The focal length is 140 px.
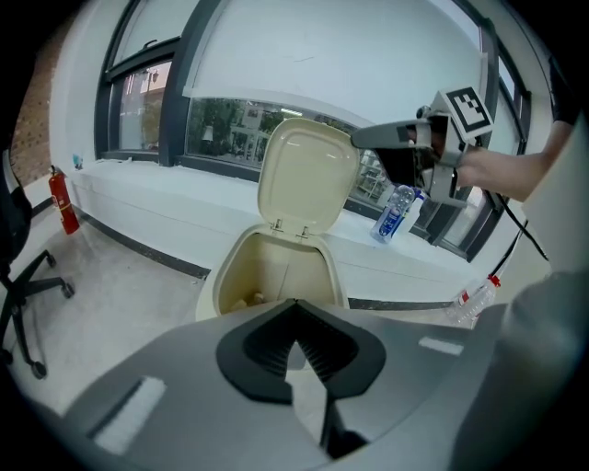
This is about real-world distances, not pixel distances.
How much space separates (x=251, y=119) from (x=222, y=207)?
51.3 centimetres

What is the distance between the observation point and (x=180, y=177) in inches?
17.97

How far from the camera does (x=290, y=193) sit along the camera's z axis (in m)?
0.298

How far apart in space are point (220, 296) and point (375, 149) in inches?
11.38

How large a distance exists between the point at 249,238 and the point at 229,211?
0.437 feet

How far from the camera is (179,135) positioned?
1.621 ft

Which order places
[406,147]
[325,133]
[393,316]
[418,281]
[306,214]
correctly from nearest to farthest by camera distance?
[406,147], [325,133], [306,214], [418,281], [393,316]

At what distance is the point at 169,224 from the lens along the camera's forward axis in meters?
0.401

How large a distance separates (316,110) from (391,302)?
3.296 ft

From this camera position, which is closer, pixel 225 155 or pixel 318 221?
pixel 318 221

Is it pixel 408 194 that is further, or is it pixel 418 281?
pixel 418 281

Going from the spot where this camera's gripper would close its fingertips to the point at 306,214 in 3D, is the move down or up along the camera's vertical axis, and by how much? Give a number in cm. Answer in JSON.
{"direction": "up", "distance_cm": 9.6}

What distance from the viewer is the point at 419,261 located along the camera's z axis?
45.8cm

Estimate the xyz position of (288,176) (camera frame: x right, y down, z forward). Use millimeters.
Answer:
(-13, -121, 281)

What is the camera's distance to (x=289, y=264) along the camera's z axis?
0.406 m

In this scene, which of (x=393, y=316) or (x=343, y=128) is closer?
(x=343, y=128)

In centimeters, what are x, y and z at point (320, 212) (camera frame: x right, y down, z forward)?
(6.0, -4.7, 31.4)

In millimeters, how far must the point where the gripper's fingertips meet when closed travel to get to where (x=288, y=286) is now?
362

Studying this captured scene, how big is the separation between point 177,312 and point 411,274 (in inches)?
38.94

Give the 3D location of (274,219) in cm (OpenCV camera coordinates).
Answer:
(-4.7, -3.2, 31.9)

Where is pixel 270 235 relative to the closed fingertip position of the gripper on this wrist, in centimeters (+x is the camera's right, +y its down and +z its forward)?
(-6.5, -4.9, 20.7)

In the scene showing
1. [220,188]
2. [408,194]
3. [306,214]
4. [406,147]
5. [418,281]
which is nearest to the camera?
[406,147]

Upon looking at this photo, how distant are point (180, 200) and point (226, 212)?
165 mm

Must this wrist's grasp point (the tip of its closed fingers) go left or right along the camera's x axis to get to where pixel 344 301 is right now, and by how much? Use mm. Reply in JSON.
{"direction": "right", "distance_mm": 72}

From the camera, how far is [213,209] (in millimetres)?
371

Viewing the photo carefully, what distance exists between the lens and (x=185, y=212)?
1.237 ft

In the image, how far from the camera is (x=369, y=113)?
0.474 m
